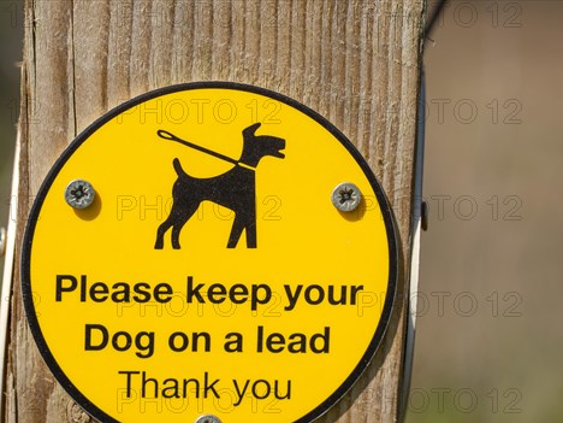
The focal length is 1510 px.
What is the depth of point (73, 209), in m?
0.369
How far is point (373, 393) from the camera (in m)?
0.376
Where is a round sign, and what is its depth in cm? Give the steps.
Position in the image: (209, 266)
Opposite edges: (40, 350), (375, 183)
Size in pixels = sqrt((375 - 40)^2 + (350 - 183)^2) = 374 px
True size: about 9.2 cm
Depth = focal length * true size / size in pixels = 1510 * 9.2 / 374 = 37.1 cm
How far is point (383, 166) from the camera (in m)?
0.373
